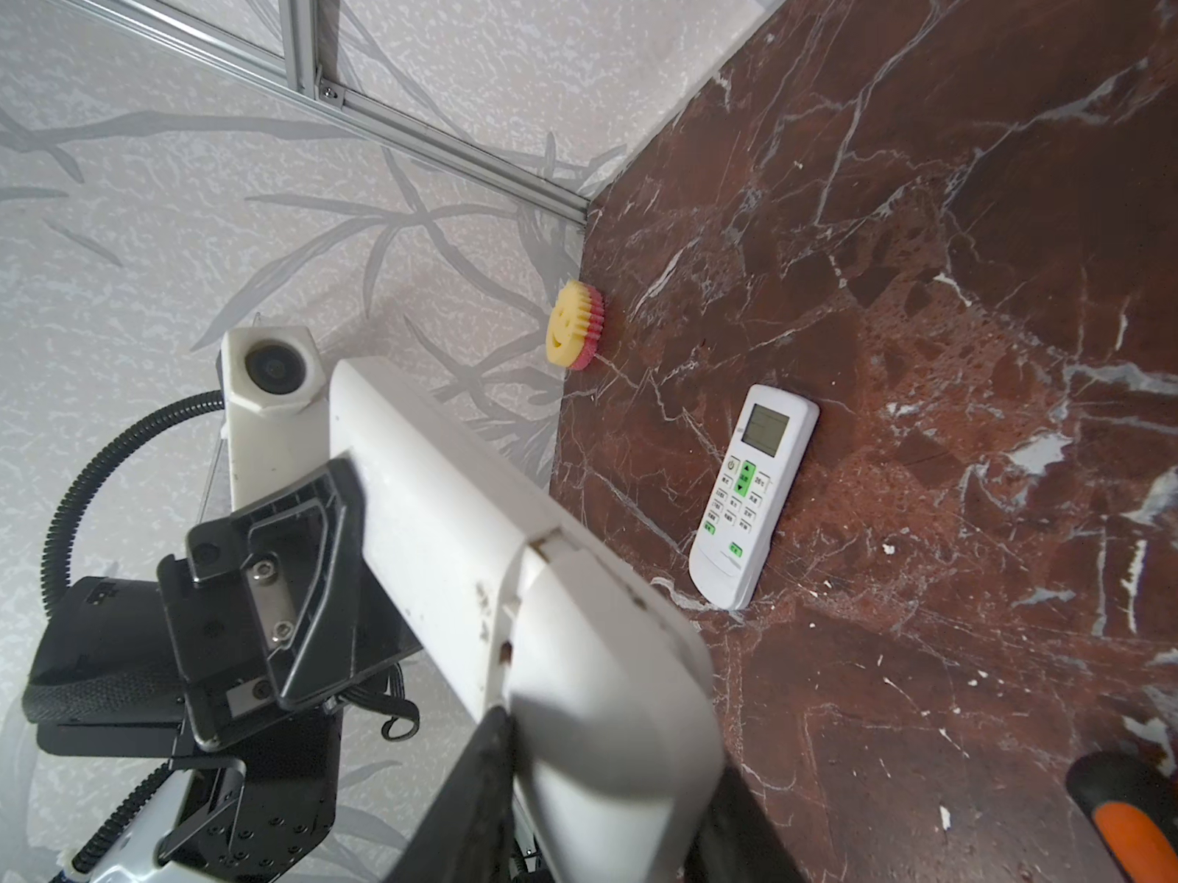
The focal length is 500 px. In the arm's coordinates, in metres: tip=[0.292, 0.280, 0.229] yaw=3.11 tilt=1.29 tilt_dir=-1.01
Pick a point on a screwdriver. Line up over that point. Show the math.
Screwdriver: pixel (1163, 838)
Where the gripper would land: (1101, 714)
Offset right in the picture ≈ 0.011 m
Offset up in the picture ≈ -0.032 m
Picture right, in the arm's axes = (cos(yaw), sin(yaw)) = (cos(3.11), sin(3.11)) = (-1.000, 0.032)
Picture up, in the arm's axes = (-sin(yaw), cos(yaw)) = (-0.032, -1.000)
Move = offset right × picture right + offset up × picture up = 0.011 × (-1.000, 0.032) + (-0.032) × (-0.032, -1.000) = (-0.010, 0.032) m
Target = tip + move = (0.292, 0.280) + (-0.010, 0.032) = (0.282, 0.312) m
Distance to move = √((-0.010)² + 0.032²) = 0.034 m
Lined up already (within 0.02 m)? 0.034 ≥ 0.02, so no
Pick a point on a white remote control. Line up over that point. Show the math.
White remote control: pixel (771, 433)
Where the gripper would land: (1101, 714)
Offset right in the picture ≈ -0.110 m
Offset up in the picture ≈ 0.157 m
Picture right, in the arm's axes = (cos(yaw), sin(yaw)) = (cos(3.11), sin(3.11)) = (-1.000, 0.032)
Picture up, in the arm's axes = (-sin(yaw), cos(yaw)) = (-0.032, -1.000)
Move = offset right × picture right + offset up × picture up = -0.110 × (-1.000, 0.032) + 0.157 × (-0.032, -1.000) = (0.105, -0.161) m
Target = tip + move = (0.292, 0.280) + (0.105, -0.161) = (0.397, 0.119) m
Distance to move = √(0.105² + (-0.161)²) = 0.192 m
Lined up already (within 0.02 m)? 0.192 ≥ 0.02, so no
